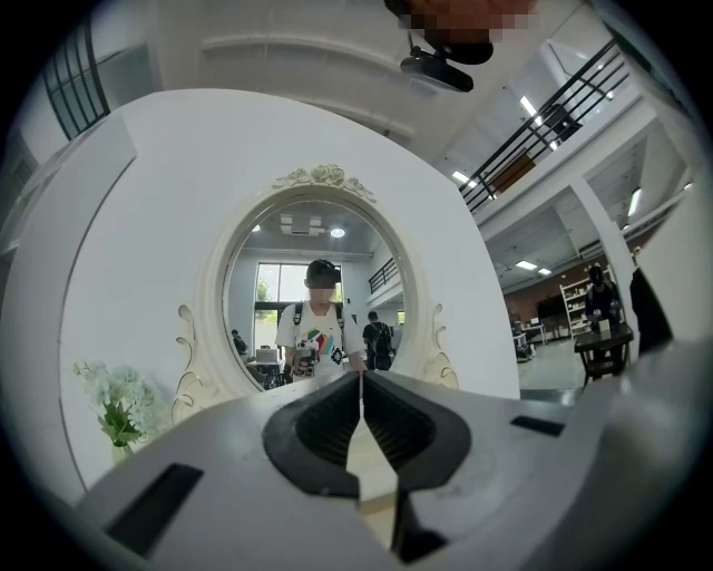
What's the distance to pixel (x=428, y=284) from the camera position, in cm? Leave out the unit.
44.3

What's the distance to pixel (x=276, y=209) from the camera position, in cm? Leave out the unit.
41.7

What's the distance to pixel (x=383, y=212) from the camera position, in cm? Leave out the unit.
47.6

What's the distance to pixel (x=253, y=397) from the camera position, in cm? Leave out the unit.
6.3

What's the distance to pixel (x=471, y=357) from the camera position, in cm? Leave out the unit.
45.8

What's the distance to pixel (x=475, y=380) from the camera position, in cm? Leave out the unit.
42.9

